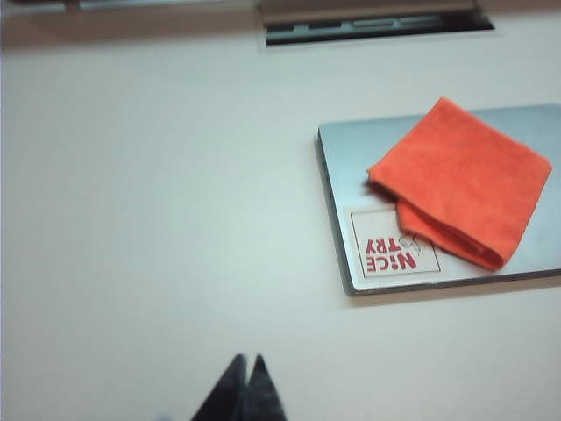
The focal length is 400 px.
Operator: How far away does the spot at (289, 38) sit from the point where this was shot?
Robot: In camera coordinates, the spot at (289, 38) has a depth of 64.4 cm.
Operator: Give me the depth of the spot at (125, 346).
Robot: Along the camera's viewing axis, the spot at (125, 346) is 37.0 cm out.
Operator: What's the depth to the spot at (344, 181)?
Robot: From where the picture was taken, the spot at (344, 181) is about 45.2 cm away.
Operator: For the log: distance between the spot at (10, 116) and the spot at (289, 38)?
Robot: Straight-line distance, the spot at (10, 116) to the spot at (289, 38): 42.1 cm.
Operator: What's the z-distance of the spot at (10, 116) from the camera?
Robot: Seen from the camera, the spot at (10, 116) lies at a depth of 54.0 cm.
